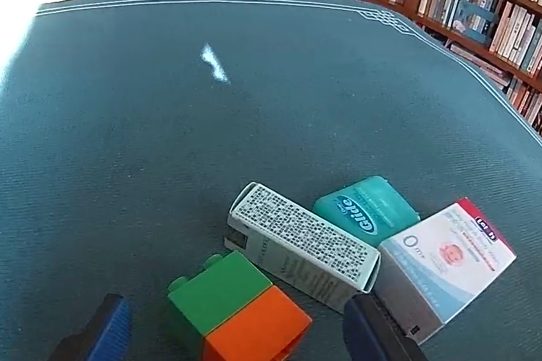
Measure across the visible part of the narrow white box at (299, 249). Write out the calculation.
Physical size ≈ 3.0 cm
Edges: (283, 279), (318, 216)
Apparent size = √((318 − 283)² + (279 − 216)²) = 72 px
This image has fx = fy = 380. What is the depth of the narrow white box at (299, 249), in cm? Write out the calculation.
Depth = focal length × physical size / apparent size = 380 × 3.0 / 72 = 15.8 cm
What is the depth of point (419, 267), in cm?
14.3
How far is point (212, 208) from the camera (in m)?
0.185
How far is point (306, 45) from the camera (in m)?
0.340
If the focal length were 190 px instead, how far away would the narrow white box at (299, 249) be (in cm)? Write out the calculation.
Depth = focal length × physical size / apparent size = 190 × 3.0 / 72 = 7.9 cm
